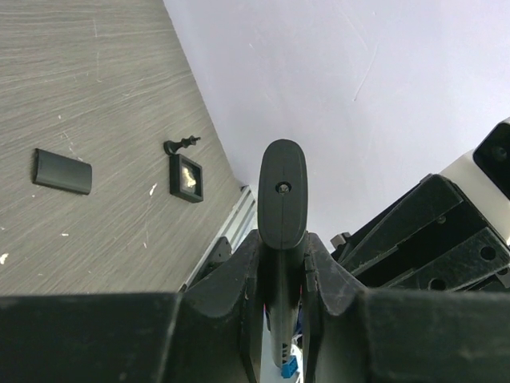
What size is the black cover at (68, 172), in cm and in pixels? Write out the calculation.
Physical span ≈ 6.2 cm
Edges: (34, 165), (91, 178)
Span in the image = sqrt((91 - 34)^2 + (178 - 165)^2) = 58 px
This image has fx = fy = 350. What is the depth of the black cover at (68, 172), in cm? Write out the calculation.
Distance = focal length * physical span / span in the image = 350 * 6.2 / 58 = 37.4 cm
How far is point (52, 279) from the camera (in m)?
0.349
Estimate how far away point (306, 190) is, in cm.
10.1
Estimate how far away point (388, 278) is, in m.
0.199
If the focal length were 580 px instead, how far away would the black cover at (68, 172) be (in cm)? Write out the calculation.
Distance = focal length * physical span / span in the image = 580 * 6.2 / 58 = 62.0 cm
